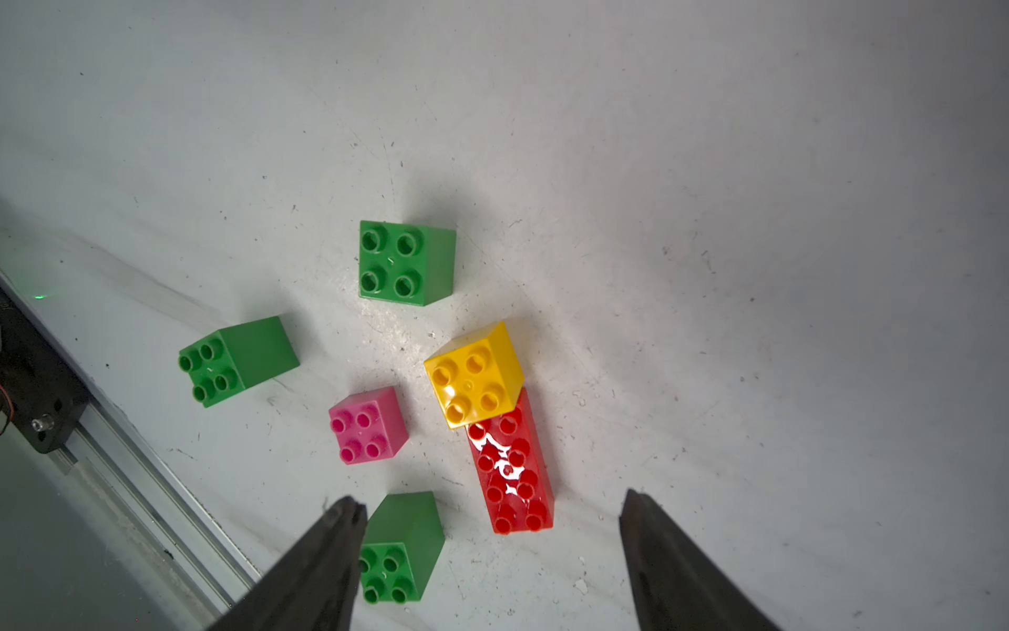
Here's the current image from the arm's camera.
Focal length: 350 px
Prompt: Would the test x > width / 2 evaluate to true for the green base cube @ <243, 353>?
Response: no

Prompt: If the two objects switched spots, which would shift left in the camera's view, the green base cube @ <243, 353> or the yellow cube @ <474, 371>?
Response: the yellow cube

